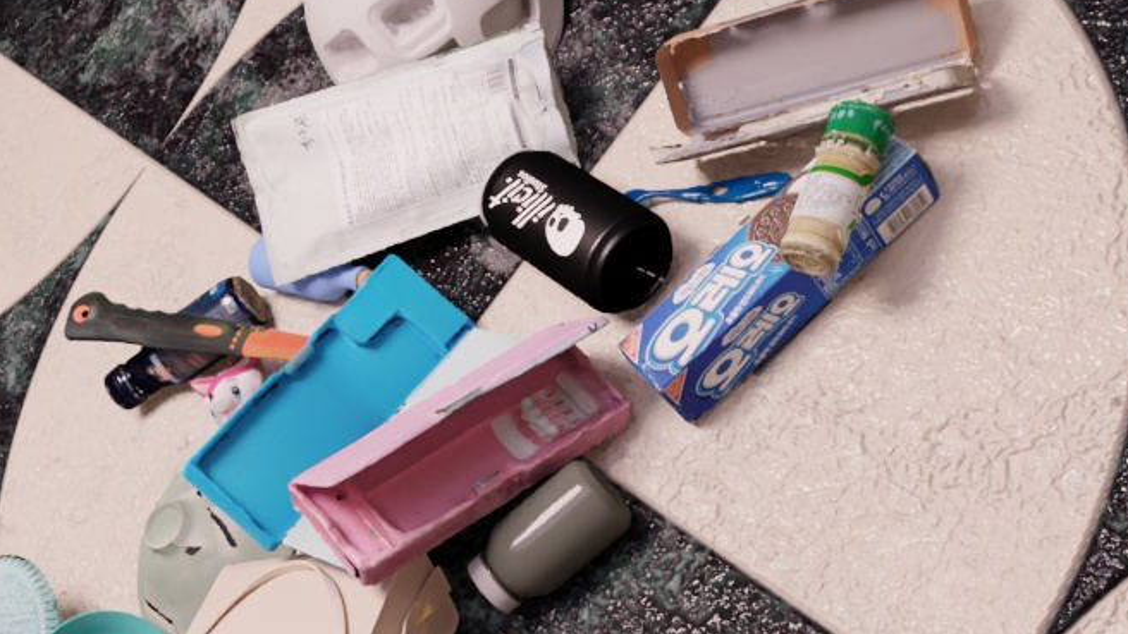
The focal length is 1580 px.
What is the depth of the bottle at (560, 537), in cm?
106.7
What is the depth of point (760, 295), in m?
1.021
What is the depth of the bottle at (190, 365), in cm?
138.3
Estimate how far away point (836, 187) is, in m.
0.973
